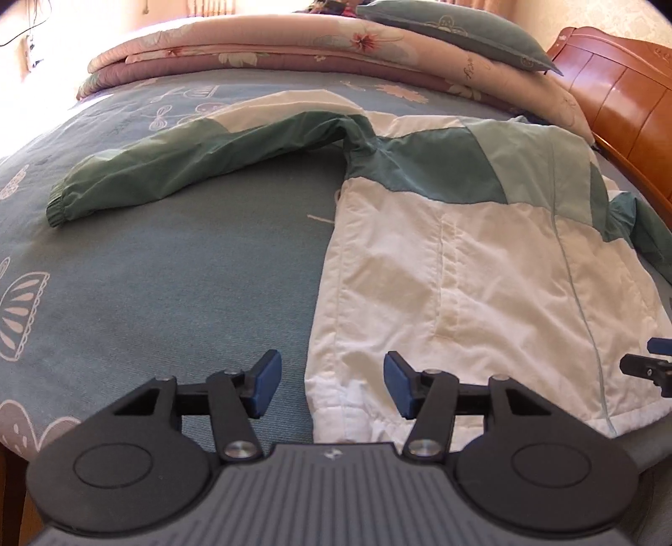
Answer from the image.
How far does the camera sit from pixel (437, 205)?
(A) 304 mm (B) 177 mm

(A) 304 mm

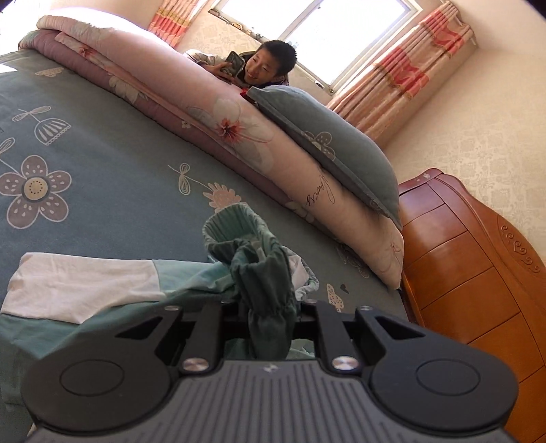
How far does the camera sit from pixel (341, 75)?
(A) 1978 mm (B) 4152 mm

(A) 1978 mm

